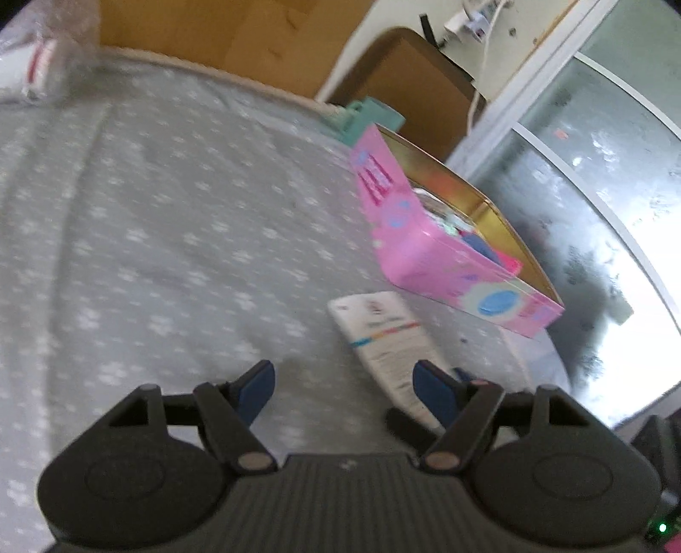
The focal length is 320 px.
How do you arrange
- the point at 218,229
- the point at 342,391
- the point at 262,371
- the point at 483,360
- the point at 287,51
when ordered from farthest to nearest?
the point at 287,51 > the point at 483,360 > the point at 218,229 > the point at 342,391 > the point at 262,371

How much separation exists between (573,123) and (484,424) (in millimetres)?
728

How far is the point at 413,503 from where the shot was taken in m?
0.044

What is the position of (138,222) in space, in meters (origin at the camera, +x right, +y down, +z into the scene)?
(-0.137, -0.041, 0.167)

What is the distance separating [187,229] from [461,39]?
0.576 meters

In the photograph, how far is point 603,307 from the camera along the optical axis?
468 mm

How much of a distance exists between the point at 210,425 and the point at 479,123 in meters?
0.810

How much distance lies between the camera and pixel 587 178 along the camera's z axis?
47.8cm

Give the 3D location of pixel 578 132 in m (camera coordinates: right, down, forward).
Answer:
(0.493, -0.331, 0.478)

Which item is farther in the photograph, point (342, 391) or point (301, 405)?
point (342, 391)

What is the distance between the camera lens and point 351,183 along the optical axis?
0.392 metres

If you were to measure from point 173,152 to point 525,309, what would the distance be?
1.359 feet

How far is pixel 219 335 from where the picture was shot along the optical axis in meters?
0.155

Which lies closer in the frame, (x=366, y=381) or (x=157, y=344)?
(x=157, y=344)

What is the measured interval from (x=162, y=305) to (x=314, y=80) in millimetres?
461

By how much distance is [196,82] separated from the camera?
0.348 metres

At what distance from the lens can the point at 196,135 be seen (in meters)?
0.280

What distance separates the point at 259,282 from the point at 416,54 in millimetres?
502

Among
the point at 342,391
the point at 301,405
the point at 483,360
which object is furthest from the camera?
the point at 483,360

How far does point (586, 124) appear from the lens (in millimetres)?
458

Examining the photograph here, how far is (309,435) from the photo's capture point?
14.5 centimetres

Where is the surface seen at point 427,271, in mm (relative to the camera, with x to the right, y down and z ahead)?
(69, -13, 271)

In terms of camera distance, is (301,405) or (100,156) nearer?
(301,405)
